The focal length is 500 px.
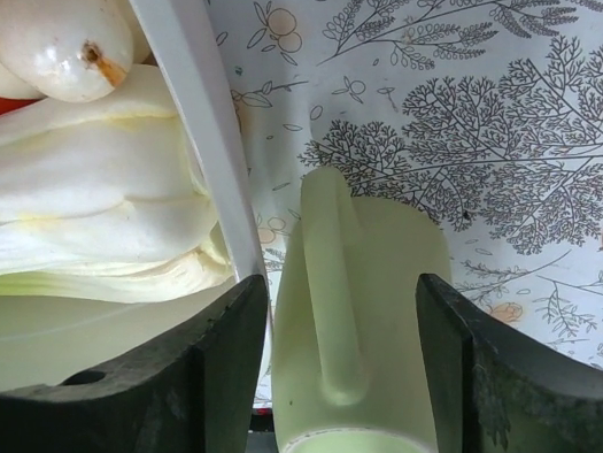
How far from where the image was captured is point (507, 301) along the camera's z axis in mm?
261

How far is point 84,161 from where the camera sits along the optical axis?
5.28 inches

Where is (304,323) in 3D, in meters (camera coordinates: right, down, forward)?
(0.002, 0.035, 0.180)

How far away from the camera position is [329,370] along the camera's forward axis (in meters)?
0.163

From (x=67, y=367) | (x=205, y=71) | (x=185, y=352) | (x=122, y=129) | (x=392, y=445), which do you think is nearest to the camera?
(x=185, y=352)

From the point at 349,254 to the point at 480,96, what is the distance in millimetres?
79

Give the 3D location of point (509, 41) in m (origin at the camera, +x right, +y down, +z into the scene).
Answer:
(0.074, -0.065, 0.169)

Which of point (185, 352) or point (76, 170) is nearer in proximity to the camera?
point (185, 352)

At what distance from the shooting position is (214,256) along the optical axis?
7.65 inches

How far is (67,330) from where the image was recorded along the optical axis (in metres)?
0.236

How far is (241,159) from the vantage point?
0.445ft

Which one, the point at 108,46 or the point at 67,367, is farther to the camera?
the point at 67,367

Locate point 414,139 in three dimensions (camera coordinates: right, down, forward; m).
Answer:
(0.047, -0.036, 0.201)

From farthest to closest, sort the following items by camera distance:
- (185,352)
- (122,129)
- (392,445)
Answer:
(392,445)
(122,129)
(185,352)

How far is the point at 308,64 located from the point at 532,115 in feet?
0.293

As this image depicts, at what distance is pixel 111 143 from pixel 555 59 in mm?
151

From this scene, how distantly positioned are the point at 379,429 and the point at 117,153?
0.370 feet

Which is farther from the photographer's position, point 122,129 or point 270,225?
point 270,225

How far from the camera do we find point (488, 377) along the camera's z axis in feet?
0.242

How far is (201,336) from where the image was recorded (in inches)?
3.75

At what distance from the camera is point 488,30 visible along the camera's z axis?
0.168 meters

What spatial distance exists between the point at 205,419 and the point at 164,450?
0.67 inches

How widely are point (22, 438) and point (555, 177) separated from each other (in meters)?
0.211
